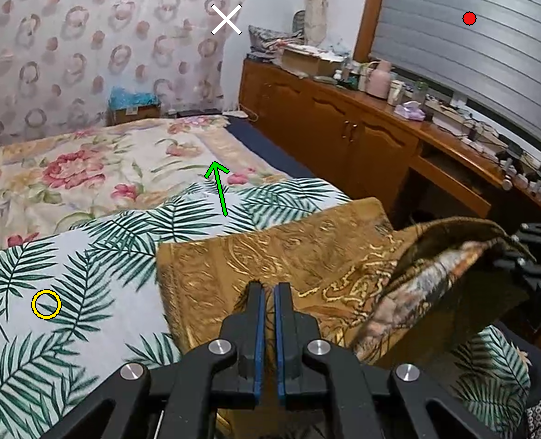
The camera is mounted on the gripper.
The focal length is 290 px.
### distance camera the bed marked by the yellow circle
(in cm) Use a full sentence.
Relative to the camera, the bed marked by the yellow circle sits at a depth of 19.9 cm.

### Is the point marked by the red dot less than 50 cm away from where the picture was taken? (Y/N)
N

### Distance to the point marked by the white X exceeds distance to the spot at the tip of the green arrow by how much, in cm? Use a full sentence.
Taking the spot at the tip of the green arrow as the reference, the point marked by the white X is farther away by 64.0 cm.

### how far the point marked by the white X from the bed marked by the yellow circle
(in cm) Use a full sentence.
The segment joining the point marked by the white X and the bed marked by the yellow circle has a length of 209.7 cm.

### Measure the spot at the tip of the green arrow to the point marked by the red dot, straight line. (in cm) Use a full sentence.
The segment joining the spot at the tip of the green arrow and the point marked by the red dot has a length of 165.0 cm.

